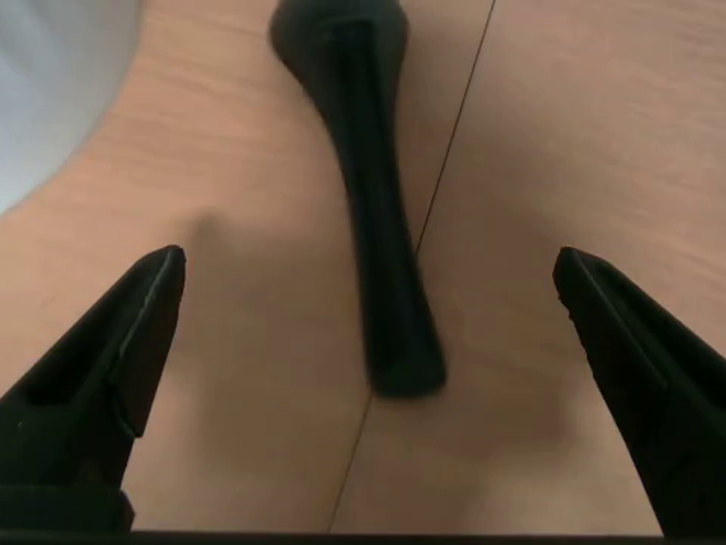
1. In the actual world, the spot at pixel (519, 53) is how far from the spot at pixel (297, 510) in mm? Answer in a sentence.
The distance of the spot at pixel (519, 53) from the spot at pixel (297, 510) is about 167 mm.
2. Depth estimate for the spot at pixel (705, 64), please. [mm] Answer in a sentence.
The image puts the spot at pixel (705, 64) at a depth of 181 mm.
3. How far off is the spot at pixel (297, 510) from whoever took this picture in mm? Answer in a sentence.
In this image, the depth of the spot at pixel (297, 510) is roughly 127 mm.
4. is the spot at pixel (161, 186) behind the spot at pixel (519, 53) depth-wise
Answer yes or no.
no
